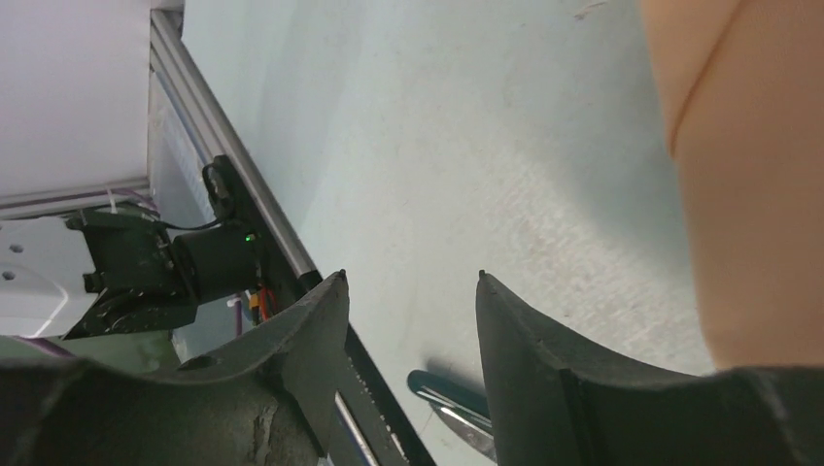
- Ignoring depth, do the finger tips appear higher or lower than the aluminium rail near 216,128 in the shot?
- lower
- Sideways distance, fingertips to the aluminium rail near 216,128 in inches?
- left 7.6 inches
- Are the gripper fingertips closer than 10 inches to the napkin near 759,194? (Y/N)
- Y
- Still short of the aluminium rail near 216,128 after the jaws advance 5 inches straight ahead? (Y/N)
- Y
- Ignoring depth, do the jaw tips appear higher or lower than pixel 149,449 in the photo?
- higher
